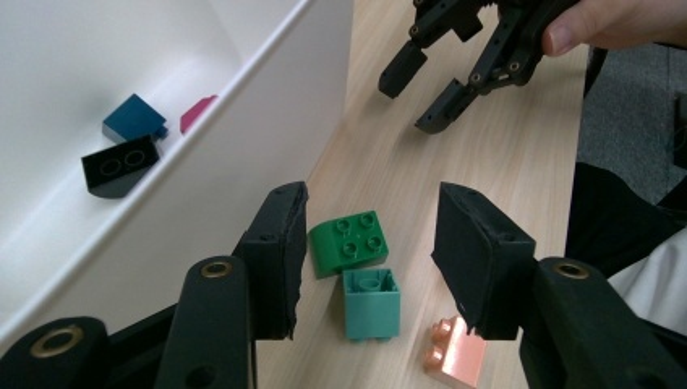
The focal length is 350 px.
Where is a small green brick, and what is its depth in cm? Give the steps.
Pixel: (347, 239)
Edge pixels: (312, 252), (383, 234)
Apparent span = √((383 - 312)² + (252 - 234)²) = 73 px
Actual span ≈ 4.8 cm
Distance from the camera = focal length · actual span / apparent span = 350 · 4.8 / 73 = 23.0 cm
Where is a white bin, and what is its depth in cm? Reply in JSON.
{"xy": [99, 255], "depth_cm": 8.9}
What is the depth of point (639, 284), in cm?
27.2
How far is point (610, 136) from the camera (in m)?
1.144
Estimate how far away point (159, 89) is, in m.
0.297
